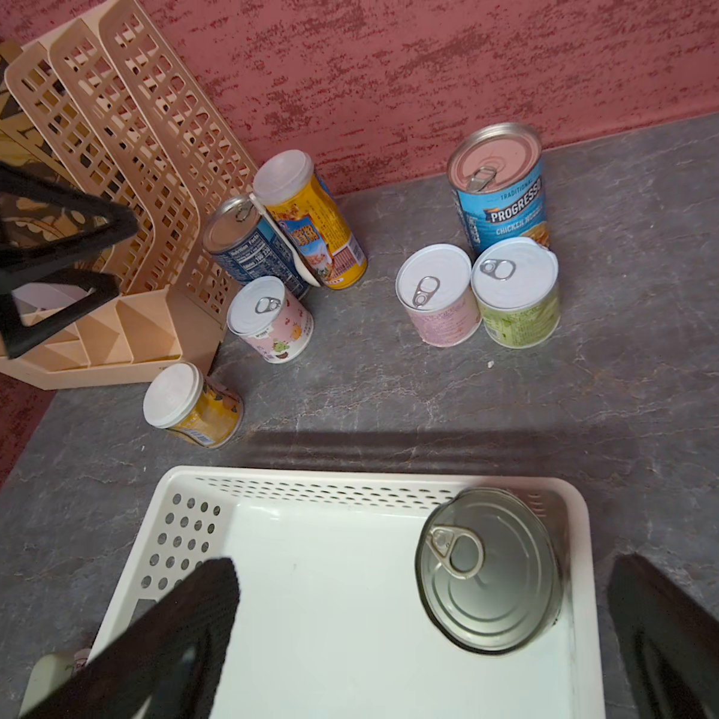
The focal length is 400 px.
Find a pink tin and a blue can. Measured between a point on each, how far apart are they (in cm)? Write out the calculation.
Pink tin: at (433, 280), depth ~ 38.4 cm
Blue can: at (497, 160), depth ~ 36.3 cm
Offset across the image ~ 11.3 cm
Depth offset = 38.4 - 36.3 = 2.1 cm
Distance = sqrt(offset across the image**2 + depth offset**2) = sqrt(11.3**2 + 2.1**2) = 11.5 cm
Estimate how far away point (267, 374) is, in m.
0.482
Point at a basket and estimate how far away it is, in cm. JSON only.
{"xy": [337, 647], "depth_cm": 31.3}
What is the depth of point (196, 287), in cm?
50.5
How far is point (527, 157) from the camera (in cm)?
35.0
